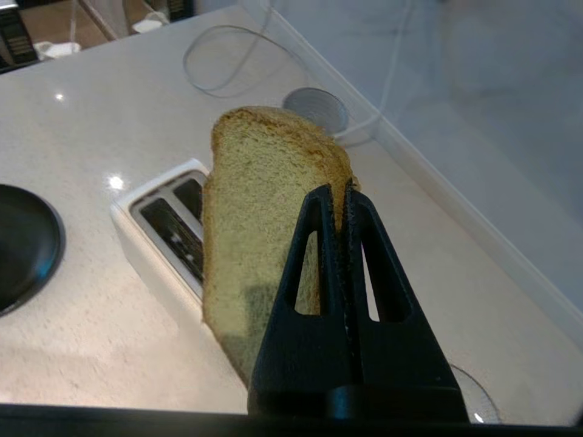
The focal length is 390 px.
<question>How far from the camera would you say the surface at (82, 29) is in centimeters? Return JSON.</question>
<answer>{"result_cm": 190.8}</answer>
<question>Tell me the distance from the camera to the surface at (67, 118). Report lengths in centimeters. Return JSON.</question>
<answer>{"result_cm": 64.6}</answer>
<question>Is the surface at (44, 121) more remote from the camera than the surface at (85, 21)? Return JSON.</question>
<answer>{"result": false}</answer>
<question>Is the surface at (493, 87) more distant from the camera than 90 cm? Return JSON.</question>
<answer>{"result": false}</answer>
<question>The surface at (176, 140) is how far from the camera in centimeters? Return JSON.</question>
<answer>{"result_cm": 66.9}</answer>
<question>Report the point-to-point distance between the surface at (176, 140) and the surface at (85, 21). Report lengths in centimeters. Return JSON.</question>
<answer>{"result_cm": 173.0}</answer>
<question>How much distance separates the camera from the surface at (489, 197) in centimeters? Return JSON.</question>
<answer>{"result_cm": 63.4}</answer>
